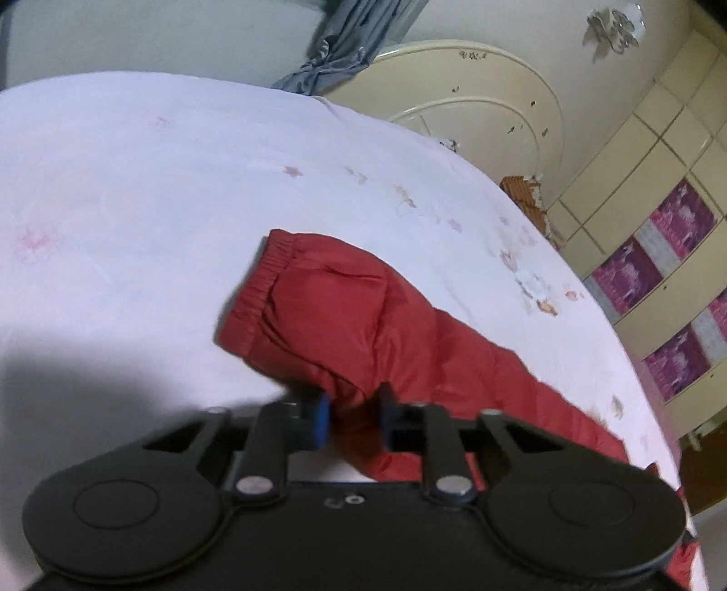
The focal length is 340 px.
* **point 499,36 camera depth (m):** 0.81
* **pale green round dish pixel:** Not in view.
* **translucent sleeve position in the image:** No translucent sleeve in view.
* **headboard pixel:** 490,105
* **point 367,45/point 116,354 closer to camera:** point 116,354
